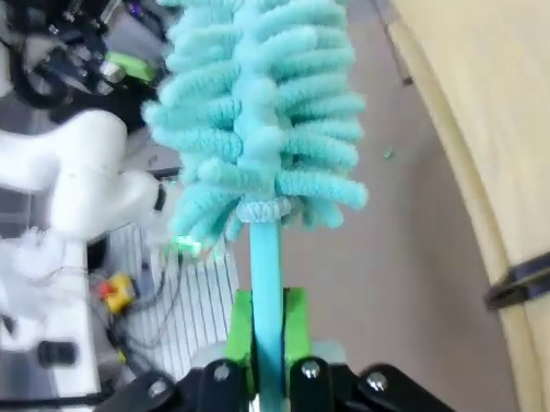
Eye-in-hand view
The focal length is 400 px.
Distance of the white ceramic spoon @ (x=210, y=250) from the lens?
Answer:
This photo doesn't show any white ceramic spoon.
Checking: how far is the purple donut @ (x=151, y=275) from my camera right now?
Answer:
No purple donut in view, so I can't say.
